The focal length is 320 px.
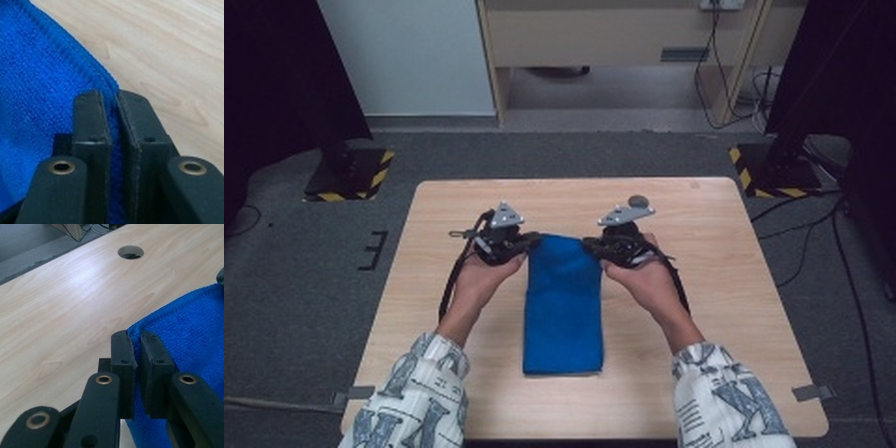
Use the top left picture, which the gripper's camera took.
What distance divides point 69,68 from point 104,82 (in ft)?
0.064

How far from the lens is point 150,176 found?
0.248 feet

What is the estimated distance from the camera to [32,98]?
0.433 ft

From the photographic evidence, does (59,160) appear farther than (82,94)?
No

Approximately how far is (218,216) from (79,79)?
66 millimetres

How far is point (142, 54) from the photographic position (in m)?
0.283

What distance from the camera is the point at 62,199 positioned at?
0.189 ft

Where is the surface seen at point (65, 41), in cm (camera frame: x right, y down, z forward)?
(-1.9, -2.9, 12.7)

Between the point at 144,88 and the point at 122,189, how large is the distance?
181 mm

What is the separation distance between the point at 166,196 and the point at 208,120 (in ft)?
0.608

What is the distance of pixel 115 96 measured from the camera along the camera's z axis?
0.101 meters

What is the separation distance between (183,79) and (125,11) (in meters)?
0.101

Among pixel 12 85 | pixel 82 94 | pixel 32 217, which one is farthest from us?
pixel 12 85

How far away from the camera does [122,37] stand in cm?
29.5

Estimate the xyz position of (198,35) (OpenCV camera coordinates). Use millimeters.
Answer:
(78, -70, 298)

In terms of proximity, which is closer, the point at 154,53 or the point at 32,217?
the point at 32,217

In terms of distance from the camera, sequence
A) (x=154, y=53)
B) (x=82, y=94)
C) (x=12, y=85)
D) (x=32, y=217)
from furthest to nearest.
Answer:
(x=154, y=53) → (x=12, y=85) → (x=82, y=94) → (x=32, y=217)

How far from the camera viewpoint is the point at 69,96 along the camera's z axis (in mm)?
108

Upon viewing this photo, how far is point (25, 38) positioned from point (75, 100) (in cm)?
6.0

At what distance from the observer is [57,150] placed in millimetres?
82

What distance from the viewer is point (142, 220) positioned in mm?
78

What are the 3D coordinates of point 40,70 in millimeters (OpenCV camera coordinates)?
(-30, -17, 131)
